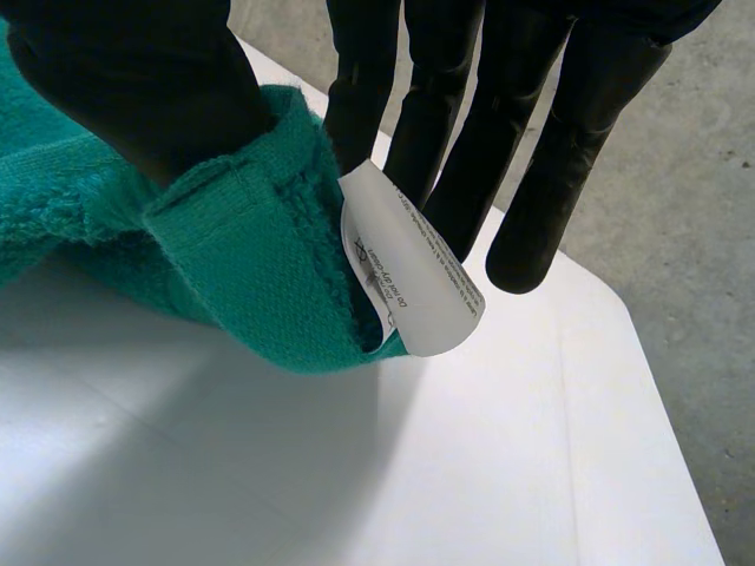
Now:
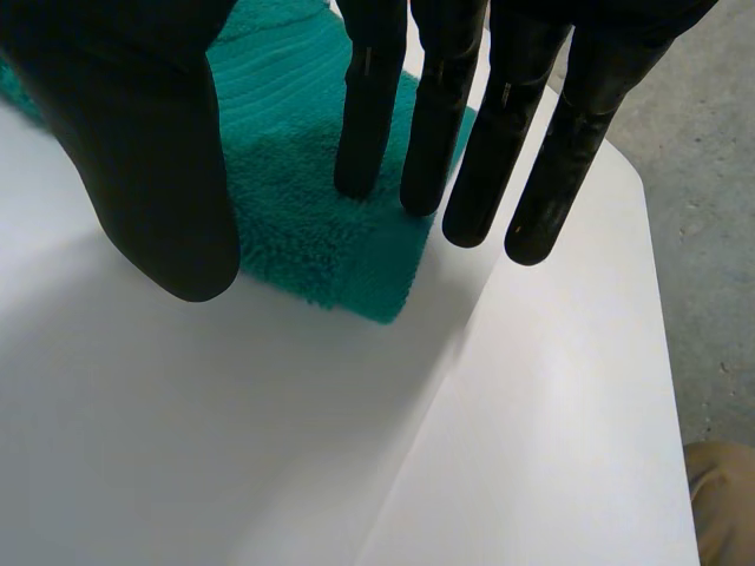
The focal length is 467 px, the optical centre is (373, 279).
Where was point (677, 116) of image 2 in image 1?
[645, 246]
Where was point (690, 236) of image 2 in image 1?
[675, 343]
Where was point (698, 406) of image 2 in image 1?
[712, 490]
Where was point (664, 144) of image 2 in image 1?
[638, 269]
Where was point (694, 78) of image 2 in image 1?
[653, 215]
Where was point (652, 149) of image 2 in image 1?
[628, 273]
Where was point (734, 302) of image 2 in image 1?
[725, 395]
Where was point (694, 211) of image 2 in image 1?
[674, 322]
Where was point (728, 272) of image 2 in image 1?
[715, 371]
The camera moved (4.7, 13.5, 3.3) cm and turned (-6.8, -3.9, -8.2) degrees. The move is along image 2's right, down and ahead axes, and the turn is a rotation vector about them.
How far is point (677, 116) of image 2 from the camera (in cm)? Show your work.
In image 1: (645, 246)
Lens distortion: small
Without the rotation = (645, 246) rotated by (6.8, 3.9, 8.2) degrees = (699, 231)
Shift in y = 231 - 116 = 115 px
Pixels from centre = 231 - 279 = -48 px
Depth = (focal length * move down - pixels from centre * move ahead) / shift = (467 * 13.5 - (-48) * 3.3) / 115 = (6304.5 - (-158.4)) / 115 = 6462.9 / 115 = 56.2 cm
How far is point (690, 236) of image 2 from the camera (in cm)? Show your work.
In image 1: (675, 343)
Lens distortion: small
Without the rotation = (675, 343) rotated by (6.8, 3.9, 8.2) degrees = (708, 335)
Shift in y = 335 - 236 = 99 px
Pixels from centre = 335 - 279 = 56 px
Depth = (focal length * move down - pixels from centre * move ahead) / shift = (467 * 13.5 - 56 * 3.3) / 99 = (6304.5 - 184.8) / 99 = 6119.7 / 99 = 61.8 cm
